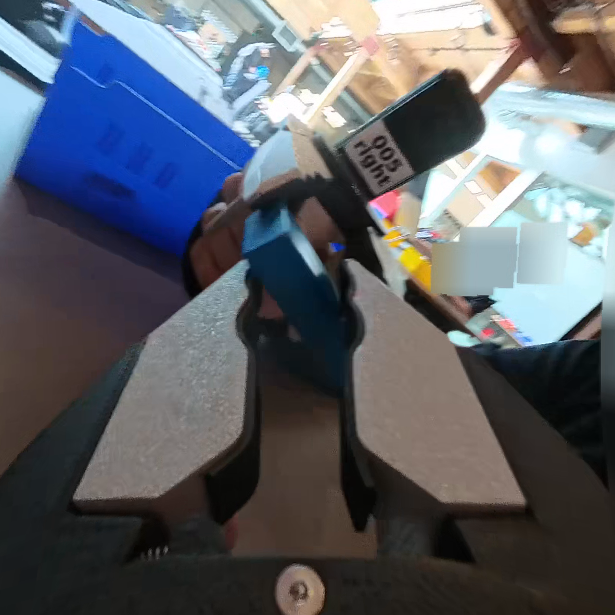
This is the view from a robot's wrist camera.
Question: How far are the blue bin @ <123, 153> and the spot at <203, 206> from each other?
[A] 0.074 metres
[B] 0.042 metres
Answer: A

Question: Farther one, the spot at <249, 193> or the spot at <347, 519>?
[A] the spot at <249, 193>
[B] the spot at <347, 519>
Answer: B

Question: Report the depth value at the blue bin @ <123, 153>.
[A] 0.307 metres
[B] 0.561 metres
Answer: A

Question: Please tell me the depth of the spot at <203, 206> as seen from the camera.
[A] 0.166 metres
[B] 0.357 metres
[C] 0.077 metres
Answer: B

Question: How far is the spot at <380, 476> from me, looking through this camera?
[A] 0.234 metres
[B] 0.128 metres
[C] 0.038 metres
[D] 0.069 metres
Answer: D

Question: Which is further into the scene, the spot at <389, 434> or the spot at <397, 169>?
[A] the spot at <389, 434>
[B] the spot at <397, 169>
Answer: B

